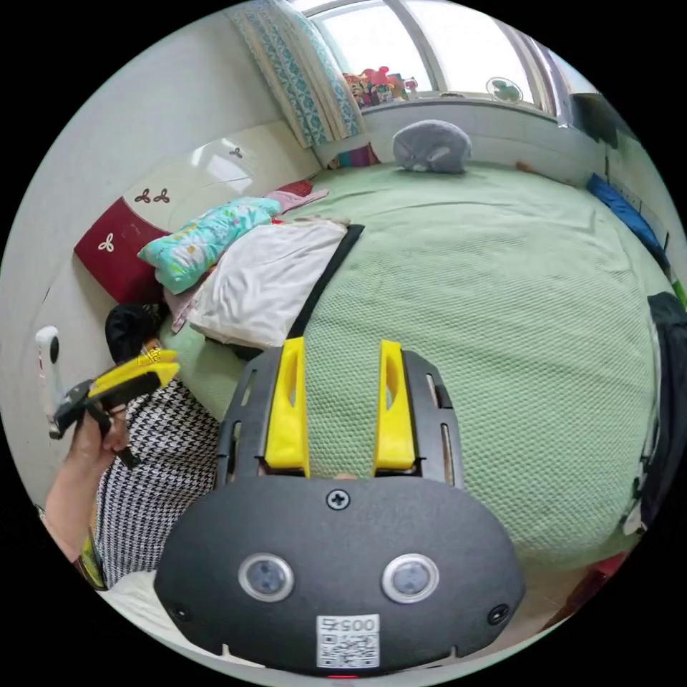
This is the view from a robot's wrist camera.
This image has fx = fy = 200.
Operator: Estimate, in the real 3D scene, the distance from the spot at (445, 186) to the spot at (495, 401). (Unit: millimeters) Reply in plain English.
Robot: Around 779 mm.
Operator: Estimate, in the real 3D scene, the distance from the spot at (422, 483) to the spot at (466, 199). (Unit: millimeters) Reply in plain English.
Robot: Around 712 mm.
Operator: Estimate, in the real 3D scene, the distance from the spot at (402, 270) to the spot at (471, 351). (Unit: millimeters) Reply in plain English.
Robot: Around 184 mm.
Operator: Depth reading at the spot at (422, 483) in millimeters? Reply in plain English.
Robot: 47 mm, roughly.
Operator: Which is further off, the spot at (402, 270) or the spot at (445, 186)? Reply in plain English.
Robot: That's the spot at (445, 186).
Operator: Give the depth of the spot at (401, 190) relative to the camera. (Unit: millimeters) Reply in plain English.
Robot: 586 mm, roughly.
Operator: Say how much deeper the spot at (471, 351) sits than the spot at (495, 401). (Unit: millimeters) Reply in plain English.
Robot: My estimate is 41 mm.
